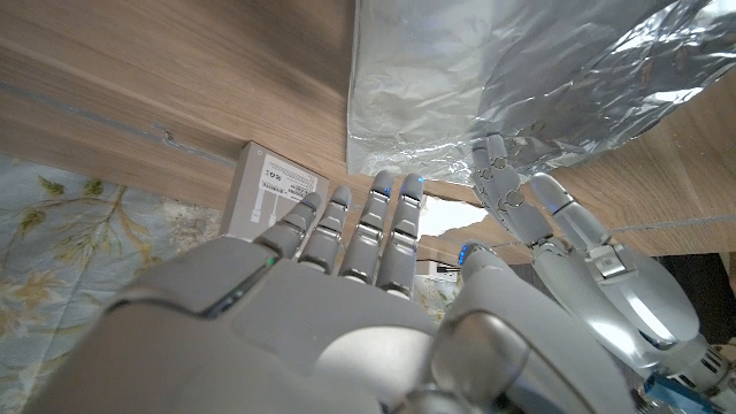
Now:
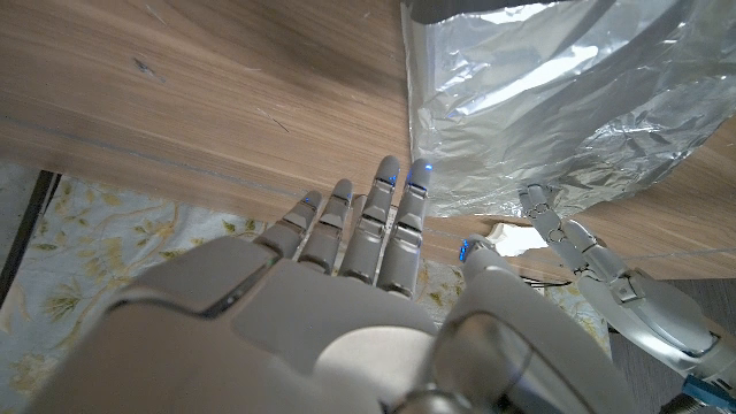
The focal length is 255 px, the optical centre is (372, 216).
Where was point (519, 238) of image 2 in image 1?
[442, 215]
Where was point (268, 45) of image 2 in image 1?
out of view
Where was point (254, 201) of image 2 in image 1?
[82, 144]
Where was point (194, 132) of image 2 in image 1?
out of view
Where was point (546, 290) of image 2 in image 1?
[459, 275]
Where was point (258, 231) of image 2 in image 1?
[107, 197]
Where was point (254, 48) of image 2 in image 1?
out of view
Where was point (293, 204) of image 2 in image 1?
[151, 152]
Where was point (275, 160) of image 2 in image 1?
[75, 49]
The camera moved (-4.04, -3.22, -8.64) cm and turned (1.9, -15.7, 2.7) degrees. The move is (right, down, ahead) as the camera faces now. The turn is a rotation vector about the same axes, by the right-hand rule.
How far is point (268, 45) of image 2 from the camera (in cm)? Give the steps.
Same point in image 1: out of view, so can't triangulate
Estimated depth ≈ 18.1 cm
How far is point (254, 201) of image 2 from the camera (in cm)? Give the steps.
Same point in image 1: (82, 144)
Lens distortion: small
With the camera's turn undone = (82, 144) rotated by (-1.9, 15.7, -2.7) degrees = (206, 177)
Parallax in x = 206 - 254 = -48 px
Pixels from centre = 206 - 372 = -166 px
Depth = (focal length · move right - pixels from centre · move ahead) / parallax = (255 · (-4.04) - (-166) · (-8.64)) / (-48) = (-1030.2 - 1434.24) / (-48) = -2464.44 / (-48) = 51.3 cm
